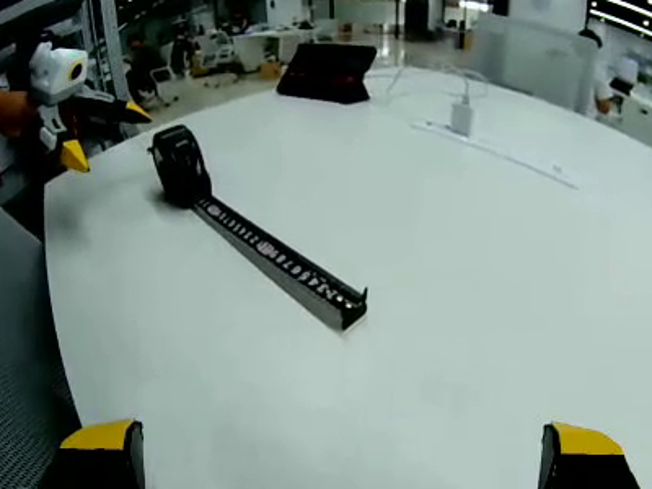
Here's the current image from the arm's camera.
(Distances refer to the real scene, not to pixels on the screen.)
| Distance (the point at (x=290, y=238), the point at (x=282, y=90)) | 22.7 inches. |
| depth of the point at (x=605, y=343) | 7.6 inches. |
| viewer distance to the point at (x=282, y=90) | 29.8 inches. |
| the point at (x=250, y=271) or the point at (x=318, y=436) nearer camera | The point at (x=318, y=436). |
| farther target (the point at (x=299, y=139), the point at (x=290, y=238)) | The point at (x=299, y=139). |
| depth to the point at (x=398, y=269) | 10.7 inches. |
| dist the point at (x=318, y=436) to the point at (x=250, y=271) | 5.9 inches. |
